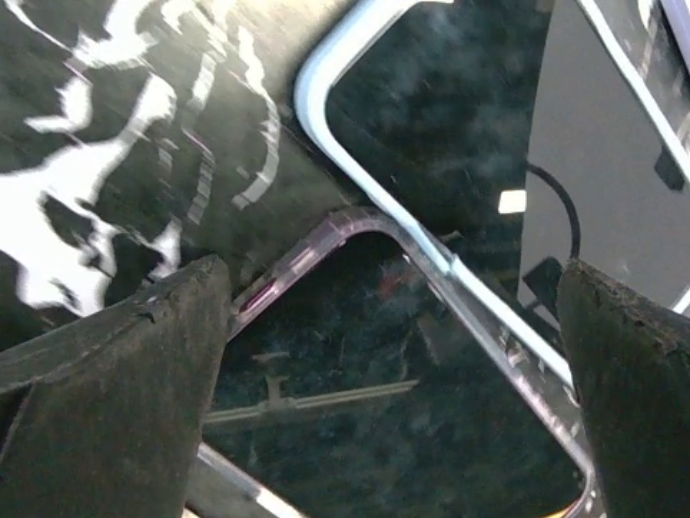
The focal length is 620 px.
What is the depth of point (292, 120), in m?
0.147
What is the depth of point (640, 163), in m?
0.189
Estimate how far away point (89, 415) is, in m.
0.083
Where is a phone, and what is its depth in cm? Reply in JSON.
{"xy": [477, 109], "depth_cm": 15.6}
